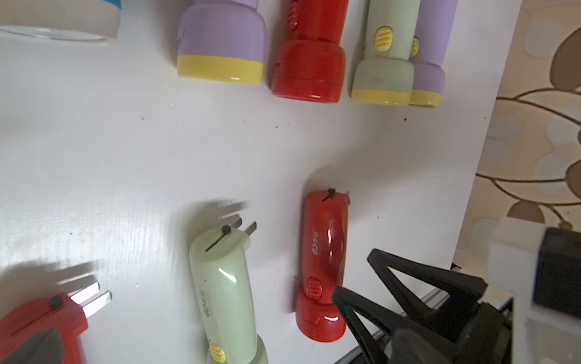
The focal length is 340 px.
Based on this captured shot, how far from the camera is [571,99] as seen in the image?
0.663m

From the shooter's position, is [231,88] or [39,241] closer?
[39,241]

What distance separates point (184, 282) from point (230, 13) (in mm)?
162

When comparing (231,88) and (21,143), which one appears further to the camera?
(231,88)

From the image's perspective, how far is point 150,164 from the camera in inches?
7.08

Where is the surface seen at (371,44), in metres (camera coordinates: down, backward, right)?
(-0.106, -0.287, 0.063)

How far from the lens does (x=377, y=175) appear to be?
393 mm

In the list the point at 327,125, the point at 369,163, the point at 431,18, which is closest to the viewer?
the point at 327,125

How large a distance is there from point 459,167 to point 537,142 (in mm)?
204

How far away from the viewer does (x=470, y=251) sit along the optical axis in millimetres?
788

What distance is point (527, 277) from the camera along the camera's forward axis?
0.722 feet

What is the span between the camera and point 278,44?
0.230m

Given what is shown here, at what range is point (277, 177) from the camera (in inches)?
10.53

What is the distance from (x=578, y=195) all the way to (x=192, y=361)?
0.701m

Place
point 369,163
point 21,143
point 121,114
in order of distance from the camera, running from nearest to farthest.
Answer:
point 21,143 → point 121,114 → point 369,163

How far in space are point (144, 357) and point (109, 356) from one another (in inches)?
1.03

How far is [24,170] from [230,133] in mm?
120

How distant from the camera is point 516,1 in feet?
1.911

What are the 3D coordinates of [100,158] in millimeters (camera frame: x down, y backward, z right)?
(-11, -157, -97)

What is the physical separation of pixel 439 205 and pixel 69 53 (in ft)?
1.805

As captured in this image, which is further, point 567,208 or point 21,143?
point 567,208

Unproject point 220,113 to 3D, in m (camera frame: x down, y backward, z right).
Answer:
(-0.041, -0.207, -0.045)

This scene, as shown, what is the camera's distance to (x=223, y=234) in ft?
0.717
